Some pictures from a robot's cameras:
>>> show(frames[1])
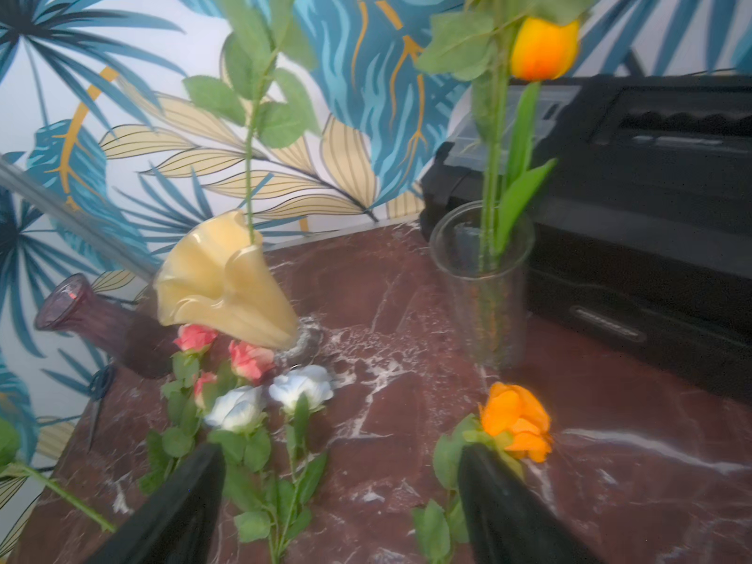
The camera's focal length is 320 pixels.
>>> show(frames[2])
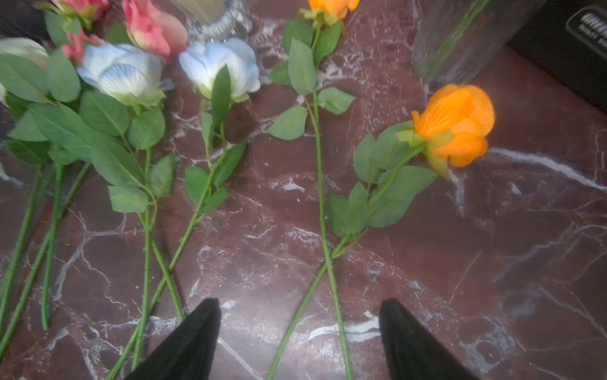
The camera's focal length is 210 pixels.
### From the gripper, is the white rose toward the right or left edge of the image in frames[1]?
left

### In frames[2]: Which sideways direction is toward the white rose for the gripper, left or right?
left

